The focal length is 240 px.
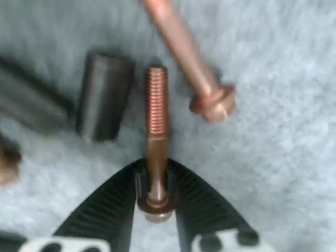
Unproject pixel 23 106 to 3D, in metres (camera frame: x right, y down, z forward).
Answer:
(-0.054, -0.007, 0.090)

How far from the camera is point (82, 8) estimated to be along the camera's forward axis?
0.089 metres

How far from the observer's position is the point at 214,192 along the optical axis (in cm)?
10.0

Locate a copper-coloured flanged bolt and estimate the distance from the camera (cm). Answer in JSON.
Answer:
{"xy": [156, 121], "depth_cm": 10.2}

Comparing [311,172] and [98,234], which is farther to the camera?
[311,172]

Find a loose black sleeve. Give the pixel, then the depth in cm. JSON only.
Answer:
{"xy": [103, 96], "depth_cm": 8.9}

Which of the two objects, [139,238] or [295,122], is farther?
[139,238]

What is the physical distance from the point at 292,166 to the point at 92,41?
0.125m

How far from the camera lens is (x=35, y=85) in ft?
0.306

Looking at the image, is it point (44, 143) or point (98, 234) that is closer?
point (98, 234)

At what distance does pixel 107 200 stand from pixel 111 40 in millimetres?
65

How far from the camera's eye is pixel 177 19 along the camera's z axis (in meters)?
0.086

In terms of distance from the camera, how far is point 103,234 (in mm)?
81

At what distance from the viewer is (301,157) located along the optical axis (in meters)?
0.135

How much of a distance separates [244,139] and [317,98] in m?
0.039

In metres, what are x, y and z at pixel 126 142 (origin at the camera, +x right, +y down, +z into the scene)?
(-0.021, 0.008, 0.120)

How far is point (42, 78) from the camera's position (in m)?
0.101

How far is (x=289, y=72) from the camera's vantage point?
10.7 centimetres

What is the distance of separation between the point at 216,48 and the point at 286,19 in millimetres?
30
